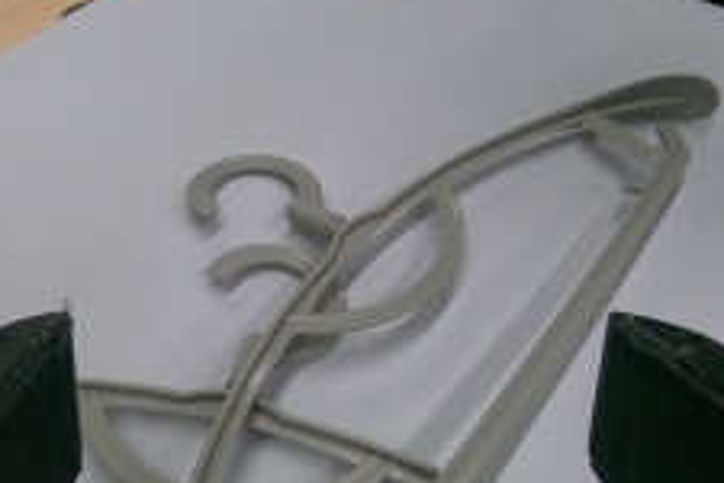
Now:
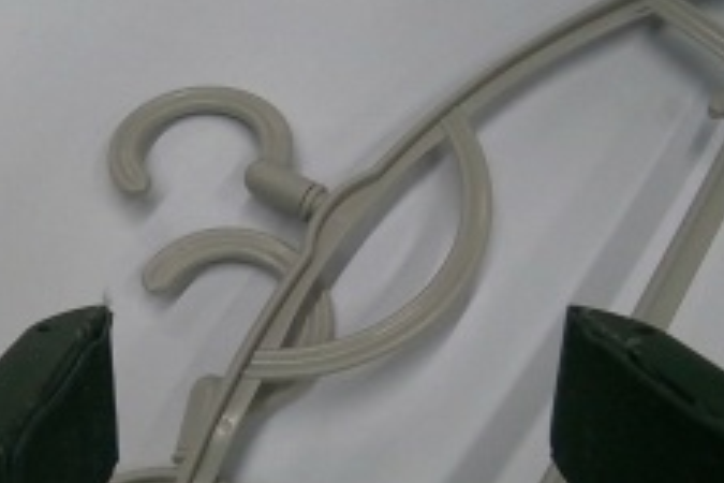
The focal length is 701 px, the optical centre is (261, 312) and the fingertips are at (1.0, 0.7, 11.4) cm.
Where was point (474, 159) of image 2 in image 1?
[453, 211]
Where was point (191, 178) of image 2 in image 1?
[247, 214]
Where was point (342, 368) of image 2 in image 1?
[358, 328]
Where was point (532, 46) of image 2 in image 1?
[498, 142]
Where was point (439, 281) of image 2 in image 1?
[421, 282]
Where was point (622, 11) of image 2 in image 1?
[564, 123]
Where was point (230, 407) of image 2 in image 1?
[269, 352]
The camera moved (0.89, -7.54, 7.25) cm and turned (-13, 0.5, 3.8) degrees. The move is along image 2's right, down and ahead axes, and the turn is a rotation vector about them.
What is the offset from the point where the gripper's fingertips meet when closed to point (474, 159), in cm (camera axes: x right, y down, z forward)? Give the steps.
In image 1: (453, 211)
Lens distortion: small
With the camera's turn undone = (453, 211) rotated by (13, -0.5, -3.8) degrees = (445, 27)
Shift in y = 27 − 159 = -132 px
Pixels from centre = 27 − 312 = -285 px
Depth = (focal length × move down − pixels from centre × move ahead) ÷ shift = (701 × (-7.54) − (-285) × 7.25) ÷ (-132) = (-5285.54 − (-2066.25)) ÷ (-132) = -3219.29 ÷ (-132) = 24.4 cm
Right of the camera = (x − centre x) × depth ÷ focal length = (474 − 261) × 24.4 ÷ 701 = 7.4 cm
Down from the camera = (y − centre y) × depth ÷ focal length = (159 − 312) × 24.4 ÷ 701 = -5.3 cm
Offset = (right, down, depth) − fingertips = (7.4, -5.3, 24.4) − (1.0, 0.7, 11.4) = (6.4, -6.0, 13.0) cm
Between the fingers? no
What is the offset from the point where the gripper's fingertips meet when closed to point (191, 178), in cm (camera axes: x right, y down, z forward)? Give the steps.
In image 1: (247, 214)
Lens distortion: small
With the camera's turn undone = (247, 214) rotated by (13, -0.5, -3.8) degrees = (227, 45)
Shift in y = 45 − 178 = -133 px
Pixels from centre = 45 − 312 = -267 px
Depth = (focal length × move down − pixels from centre × move ahead) ÷ shift = (701 × (-7.54) − (-267) × 7.25) ÷ (-133) = (-5285.54 − (-1935.75)) ÷ (-133) = -3349.79 ÷ (-133) = 25.2 cm
Right of the camera = (x − centre x) × depth ÷ focal length = (191 − 261) × 25.2 ÷ 701 = -2.5 cm
Down from the camera = (y − centre y) × depth ÷ focal length = (178 − 312) × 25.2 ÷ 701 = -4.8 cm
Offset = (right, down, depth) − fingertips = (-2.5, -4.8, 25.2) − (1.0, 0.7, 11.4) = (-3.5, -5.5, 13.8) cm
Between the fingers? no
